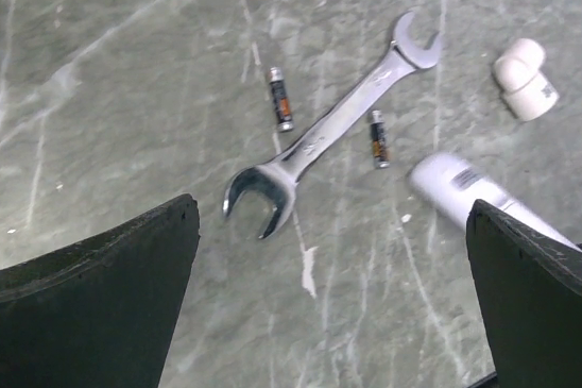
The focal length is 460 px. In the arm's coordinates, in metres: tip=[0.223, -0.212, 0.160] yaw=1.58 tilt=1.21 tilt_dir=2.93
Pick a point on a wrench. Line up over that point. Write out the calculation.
Wrench: pixel (271, 179)
Spot straight below the gripper: (216, 236)
Error right in the image ≈ 0.028 m
Error up in the image ≈ 0.037 m
Image right, in the arm's axes = (cos(yaw), sin(yaw)) = (cos(1.58), sin(1.58)) = (-0.009, 1.000)
Image up, in the arm's axes = (-sin(yaw), cos(yaw)) = (-1.000, -0.009)
Move = error right × image right + error up × image up = 0.028 × (-0.009, 1.000) + 0.037 × (-1.000, -0.009) = (-0.037, 0.028) m
Goal = tip + move = (0.223, -0.212) + (-0.037, 0.028) = (0.186, -0.184) m
Length of the move = √((-0.037)² + 0.028²) = 0.046 m
Already lined up (within 0.02 m)? 0.046 ≥ 0.02, so no
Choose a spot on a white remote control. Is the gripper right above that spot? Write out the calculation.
White remote control: pixel (446, 181)
Spot straight below the gripper: (216, 236)
Error right in the image ≈ 0.160 m
Error up in the image ≈ 0.048 m
Image right, in the arm's axes = (cos(yaw), sin(yaw)) = (cos(1.58), sin(1.58)) = (-0.009, 1.000)
Image up, in the arm's axes = (-sin(yaw), cos(yaw)) = (-1.000, -0.009)
Move = error right × image right + error up × image up = 0.160 × (-0.009, 1.000) + 0.048 × (-1.000, -0.009) = (-0.049, 0.160) m
Goal = tip + move = (0.223, -0.212) + (-0.049, 0.160) = (0.174, -0.052) m
Length of the move = √((-0.049)² + 0.160²) = 0.167 m
Lined up (within 0.02 m)? 0.167 ≥ 0.02, so no
